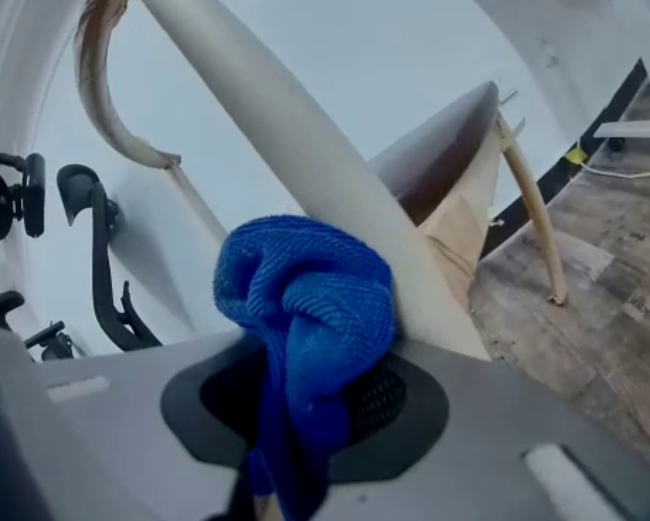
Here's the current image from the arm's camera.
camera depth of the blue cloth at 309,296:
7.4 cm
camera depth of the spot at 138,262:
76.8 cm
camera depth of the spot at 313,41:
38.3 cm
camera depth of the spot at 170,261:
73.1 cm
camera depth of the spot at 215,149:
53.1 cm
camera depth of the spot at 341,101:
44.9 cm
